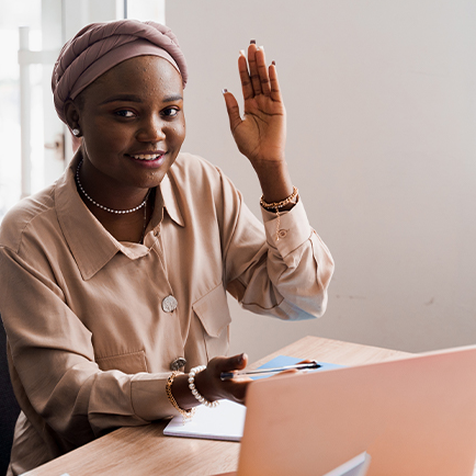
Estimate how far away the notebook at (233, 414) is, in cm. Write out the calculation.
Edges: (163, 433), (342, 365)
True span ≈ 30.1 cm
Span in pixels = √((342 − 163)² + (433 − 365)²) = 191 px
Focal length ≈ 670 px
Depth = focal length × true span ÷ span in pixels = 670 × 30.1 ÷ 191 = 105.6 cm
